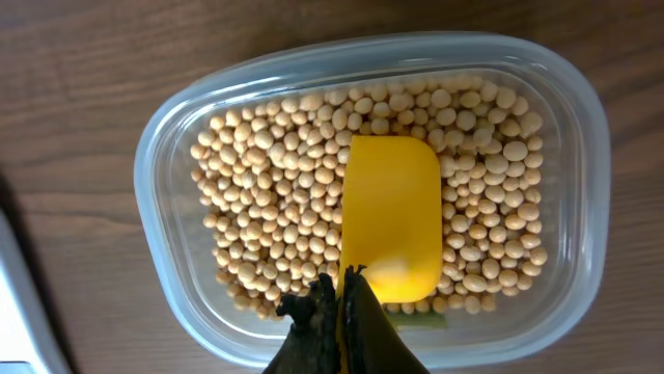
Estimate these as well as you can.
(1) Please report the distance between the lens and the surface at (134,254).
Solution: 0.218 m
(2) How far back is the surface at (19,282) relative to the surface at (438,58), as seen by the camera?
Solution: 0.104 m
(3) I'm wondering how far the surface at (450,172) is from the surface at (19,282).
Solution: 0.270 m
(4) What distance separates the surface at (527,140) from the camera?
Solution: 0.121 m
